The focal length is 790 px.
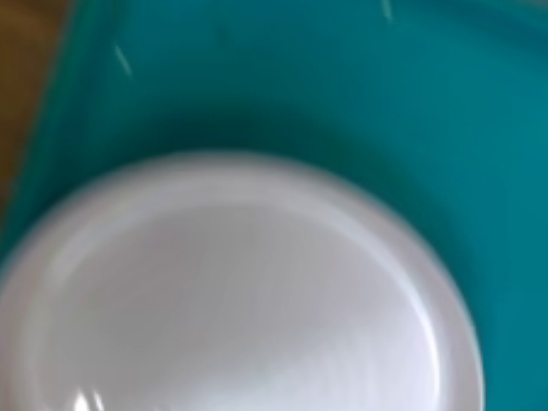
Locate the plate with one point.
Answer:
(230,385)

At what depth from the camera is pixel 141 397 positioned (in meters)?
0.292

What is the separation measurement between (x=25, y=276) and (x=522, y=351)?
18.5cm

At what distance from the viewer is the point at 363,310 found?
28.2cm

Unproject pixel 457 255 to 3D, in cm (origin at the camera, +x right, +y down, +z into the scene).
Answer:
(6.6, 1.8, 28.5)

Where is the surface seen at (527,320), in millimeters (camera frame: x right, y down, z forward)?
(94, 43, 289)

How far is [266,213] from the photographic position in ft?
0.911

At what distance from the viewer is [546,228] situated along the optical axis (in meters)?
0.283

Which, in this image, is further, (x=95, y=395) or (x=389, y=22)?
(x=95, y=395)

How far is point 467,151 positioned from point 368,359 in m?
0.082

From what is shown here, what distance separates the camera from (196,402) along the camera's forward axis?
29.2 cm

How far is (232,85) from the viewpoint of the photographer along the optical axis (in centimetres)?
27.5

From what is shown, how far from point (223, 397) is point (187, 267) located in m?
0.052

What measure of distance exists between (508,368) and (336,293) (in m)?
0.073

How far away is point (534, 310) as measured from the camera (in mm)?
289

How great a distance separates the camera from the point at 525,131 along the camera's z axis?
0.277m

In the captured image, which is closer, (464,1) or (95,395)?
(464,1)
